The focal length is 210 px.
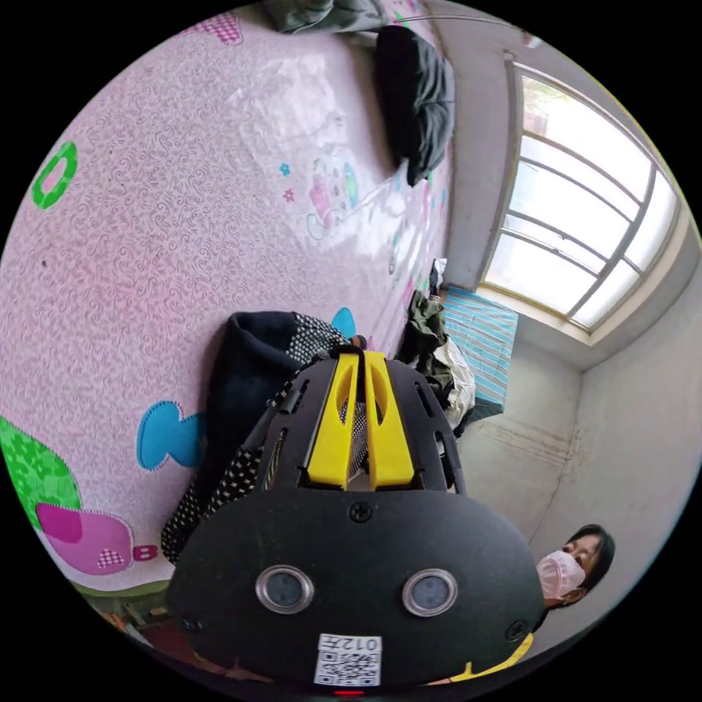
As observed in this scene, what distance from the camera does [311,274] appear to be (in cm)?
27.6

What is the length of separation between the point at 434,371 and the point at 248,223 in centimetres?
127.5

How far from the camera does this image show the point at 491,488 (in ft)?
6.608

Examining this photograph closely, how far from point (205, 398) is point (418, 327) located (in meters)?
1.066

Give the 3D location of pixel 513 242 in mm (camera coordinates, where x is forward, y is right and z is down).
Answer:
(1661, 1766, -1275)

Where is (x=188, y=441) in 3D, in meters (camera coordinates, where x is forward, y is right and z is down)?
(0.158, -0.171, 0.086)

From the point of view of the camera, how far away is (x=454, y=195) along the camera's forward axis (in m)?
1.403

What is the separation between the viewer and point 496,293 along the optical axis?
232.5 centimetres

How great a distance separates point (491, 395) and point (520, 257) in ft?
5.376

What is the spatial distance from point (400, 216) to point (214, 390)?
61.3cm

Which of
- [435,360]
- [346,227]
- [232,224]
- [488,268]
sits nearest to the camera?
[232,224]

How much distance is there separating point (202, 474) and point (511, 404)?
128.24 inches

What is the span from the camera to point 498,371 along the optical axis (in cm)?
193.1

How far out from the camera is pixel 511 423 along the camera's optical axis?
2255 millimetres

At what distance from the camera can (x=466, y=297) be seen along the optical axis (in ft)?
7.570

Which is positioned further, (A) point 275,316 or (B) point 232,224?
(A) point 275,316

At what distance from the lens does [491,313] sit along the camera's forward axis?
2.162 metres

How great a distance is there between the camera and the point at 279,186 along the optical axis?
170 millimetres

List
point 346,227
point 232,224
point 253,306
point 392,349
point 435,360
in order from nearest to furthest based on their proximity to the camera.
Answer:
point 232,224
point 253,306
point 346,227
point 392,349
point 435,360

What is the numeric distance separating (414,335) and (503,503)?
108.84 inches

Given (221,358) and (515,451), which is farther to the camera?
(515,451)

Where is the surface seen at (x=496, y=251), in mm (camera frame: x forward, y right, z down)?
(1896, 1663, -1238)

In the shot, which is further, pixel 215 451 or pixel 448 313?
pixel 448 313
